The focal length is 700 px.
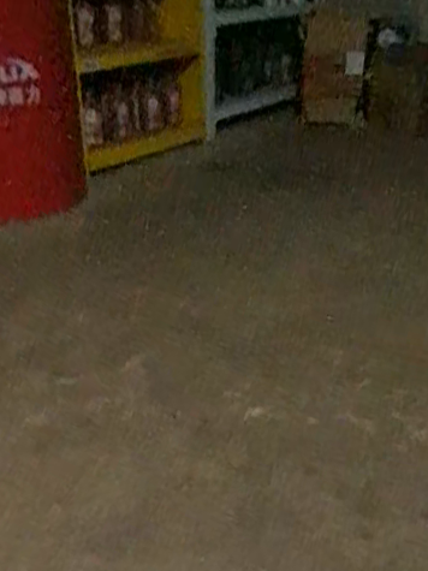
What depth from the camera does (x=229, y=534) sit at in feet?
3.518

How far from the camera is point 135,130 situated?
2.413 m

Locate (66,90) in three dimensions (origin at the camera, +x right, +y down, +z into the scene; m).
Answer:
(-0.364, -0.479, 1.774)

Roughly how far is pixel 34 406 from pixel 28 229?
45.9 cm

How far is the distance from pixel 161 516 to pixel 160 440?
0.676ft

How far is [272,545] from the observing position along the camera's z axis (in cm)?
104.9

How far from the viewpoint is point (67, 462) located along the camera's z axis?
4.150 ft

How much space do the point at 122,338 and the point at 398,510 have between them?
66.9cm

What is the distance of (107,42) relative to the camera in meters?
1.685

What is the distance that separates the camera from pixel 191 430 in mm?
1319

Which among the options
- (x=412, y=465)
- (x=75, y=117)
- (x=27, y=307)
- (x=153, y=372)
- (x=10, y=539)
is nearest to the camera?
(x=10, y=539)

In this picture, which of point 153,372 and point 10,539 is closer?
point 10,539

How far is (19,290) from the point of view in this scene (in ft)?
5.235

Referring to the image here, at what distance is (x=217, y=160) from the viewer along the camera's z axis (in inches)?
82.13

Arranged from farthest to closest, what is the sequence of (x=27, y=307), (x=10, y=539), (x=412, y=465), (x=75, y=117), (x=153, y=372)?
(x=75, y=117), (x=27, y=307), (x=153, y=372), (x=412, y=465), (x=10, y=539)

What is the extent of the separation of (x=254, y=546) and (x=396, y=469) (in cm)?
33.2

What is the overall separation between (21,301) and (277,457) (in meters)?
0.700

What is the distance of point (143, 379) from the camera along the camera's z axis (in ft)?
4.643

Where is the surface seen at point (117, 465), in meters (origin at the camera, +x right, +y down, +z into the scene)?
(-0.175, 0.327, 1.248)

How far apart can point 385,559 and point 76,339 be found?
31.81 inches

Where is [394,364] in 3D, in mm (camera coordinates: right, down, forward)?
(390, 172, 1487)

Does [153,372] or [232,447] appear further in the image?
[153,372]

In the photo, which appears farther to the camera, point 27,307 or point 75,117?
point 75,117
